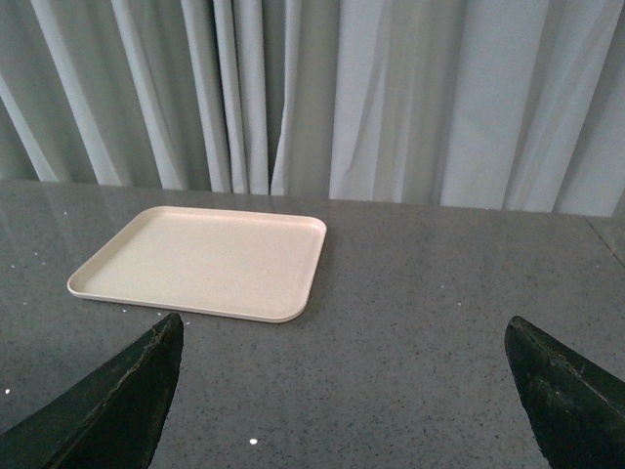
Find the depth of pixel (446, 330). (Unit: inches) 16.6 inches
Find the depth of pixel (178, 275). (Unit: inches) 20.0 inches
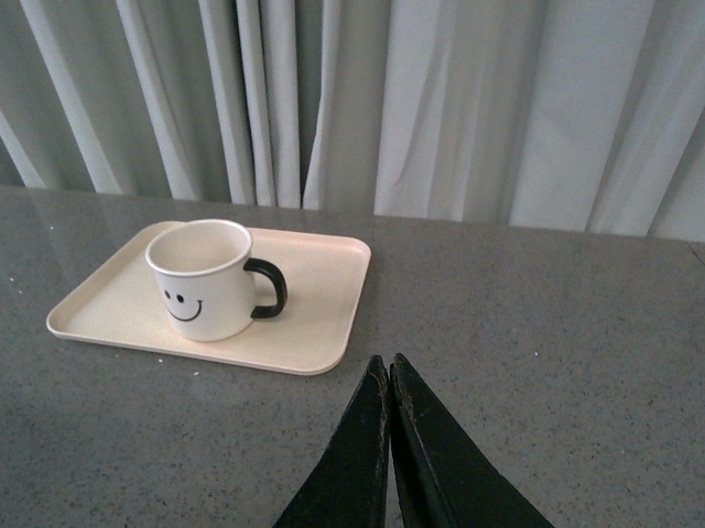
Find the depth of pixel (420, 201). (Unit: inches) 23.8 inches
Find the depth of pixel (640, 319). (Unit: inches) 17.7 inches
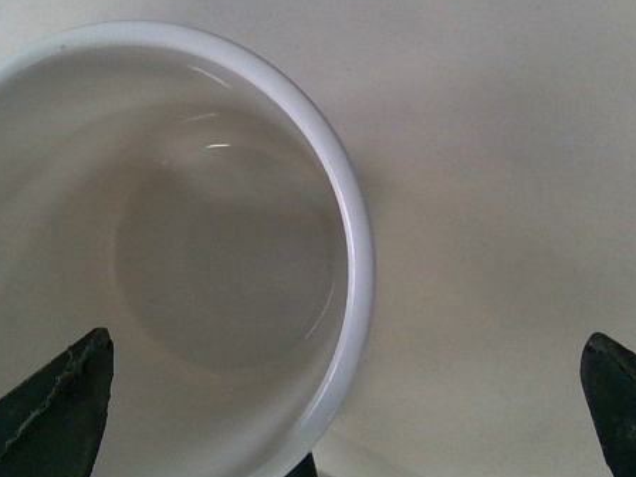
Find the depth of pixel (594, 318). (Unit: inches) 7.0 inches
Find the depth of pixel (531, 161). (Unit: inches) 7.1 inches
